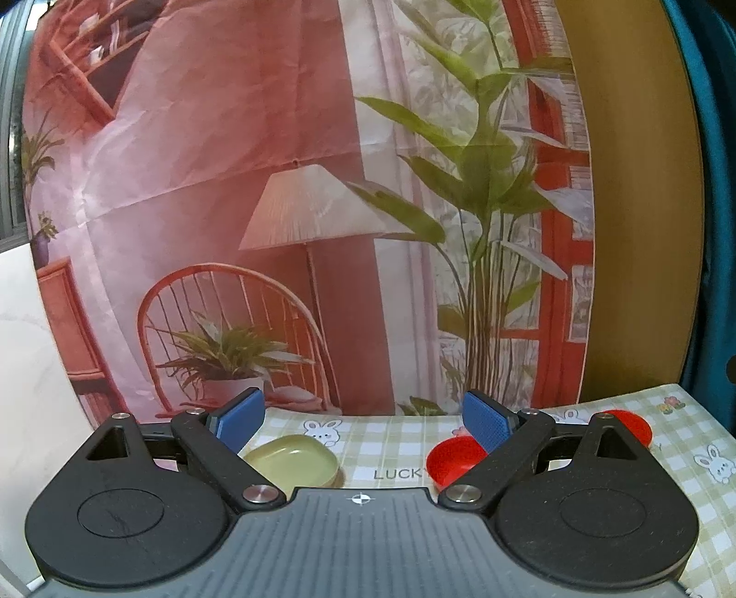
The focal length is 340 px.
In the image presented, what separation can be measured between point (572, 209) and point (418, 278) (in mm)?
295

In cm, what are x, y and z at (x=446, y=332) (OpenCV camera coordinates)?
(14.8, 3.9, 59.0)

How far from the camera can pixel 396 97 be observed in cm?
44.2

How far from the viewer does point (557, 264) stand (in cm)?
51.5

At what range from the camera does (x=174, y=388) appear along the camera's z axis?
0.68 m

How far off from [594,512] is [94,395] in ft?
3.27

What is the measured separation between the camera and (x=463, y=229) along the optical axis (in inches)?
20.21

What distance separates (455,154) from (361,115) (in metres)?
0.15

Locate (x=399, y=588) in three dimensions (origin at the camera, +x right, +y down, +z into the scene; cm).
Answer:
(0.5, 4.0, 3.7)

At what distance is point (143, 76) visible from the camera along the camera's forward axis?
16.70 inches

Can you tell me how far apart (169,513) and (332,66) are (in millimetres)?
558

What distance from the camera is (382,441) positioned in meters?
0.57

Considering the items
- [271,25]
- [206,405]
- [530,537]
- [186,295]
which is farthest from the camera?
[206,405]

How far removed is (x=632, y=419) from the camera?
0.42 meters

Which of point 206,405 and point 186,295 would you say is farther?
point 206,405

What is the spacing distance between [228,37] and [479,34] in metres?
0.41

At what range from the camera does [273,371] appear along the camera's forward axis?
66.0 centimetres

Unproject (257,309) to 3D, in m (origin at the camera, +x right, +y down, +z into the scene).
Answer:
(-0.187, -0.002, 0.594)

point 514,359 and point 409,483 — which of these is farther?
point 514,359

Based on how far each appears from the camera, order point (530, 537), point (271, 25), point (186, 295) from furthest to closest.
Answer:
point (186, 295) → point (271, 25) → point (530, 537)

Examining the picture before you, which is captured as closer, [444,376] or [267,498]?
[267,498]

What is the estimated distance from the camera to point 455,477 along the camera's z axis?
1.503 feet

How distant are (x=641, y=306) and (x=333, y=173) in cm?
63.3
